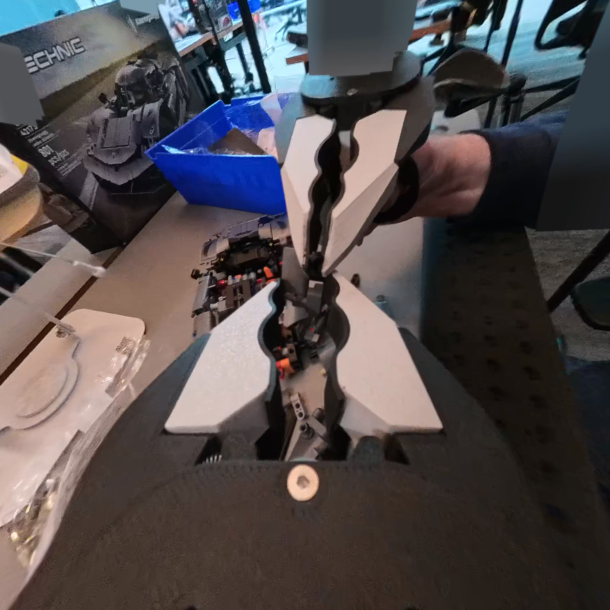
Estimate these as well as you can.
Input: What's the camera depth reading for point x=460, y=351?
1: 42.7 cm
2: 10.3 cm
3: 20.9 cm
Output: 3
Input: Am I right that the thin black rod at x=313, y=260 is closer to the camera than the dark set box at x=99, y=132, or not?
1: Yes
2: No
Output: 1
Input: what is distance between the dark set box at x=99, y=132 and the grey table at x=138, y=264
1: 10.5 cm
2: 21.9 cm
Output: 2
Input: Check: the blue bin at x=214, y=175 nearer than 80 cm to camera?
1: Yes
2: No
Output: 1
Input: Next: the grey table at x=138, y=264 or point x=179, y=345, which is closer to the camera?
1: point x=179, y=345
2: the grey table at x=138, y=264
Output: 1
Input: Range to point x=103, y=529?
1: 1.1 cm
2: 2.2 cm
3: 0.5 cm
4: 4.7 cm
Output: 4
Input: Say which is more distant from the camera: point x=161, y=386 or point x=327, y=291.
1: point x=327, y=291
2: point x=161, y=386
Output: 1
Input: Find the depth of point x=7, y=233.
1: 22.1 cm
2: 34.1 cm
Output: 1
